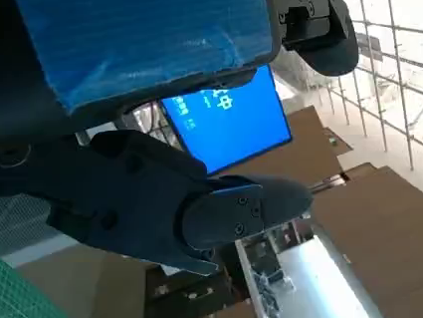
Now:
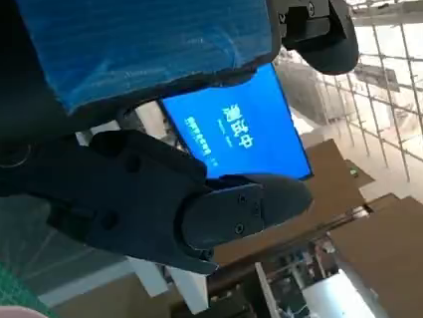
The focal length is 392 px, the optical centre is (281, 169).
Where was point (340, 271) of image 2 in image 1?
[315, 237]
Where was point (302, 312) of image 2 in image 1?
[276, 276]
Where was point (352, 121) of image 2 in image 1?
[333, 88]
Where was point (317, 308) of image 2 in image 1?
[291, 272]
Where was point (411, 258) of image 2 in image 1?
[385, 226]
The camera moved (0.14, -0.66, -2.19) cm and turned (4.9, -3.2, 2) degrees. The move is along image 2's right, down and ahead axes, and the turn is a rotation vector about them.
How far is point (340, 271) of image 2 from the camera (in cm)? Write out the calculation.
Same point in image 1: (315, 237)
Lens distortion: small
Corrected for the turn = (315, 237) rotated by (-4.9, 3.2, -2) degrees = (341, 271)
Parallax in x = 341 - 340 = 1 px, too small to triangulate
Depth: about 318.1 cm
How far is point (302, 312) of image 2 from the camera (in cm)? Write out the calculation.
Same point in image 1: (276, 276)
Lens distortion: small
Corrected for the turn = (276, 276) rotated by (-4.9, 3.2, -2) degrees = (303, 313)
Parallax in x = 303 - 302 = 1 px, too small to triangulate
Depth: about 293.3 cm
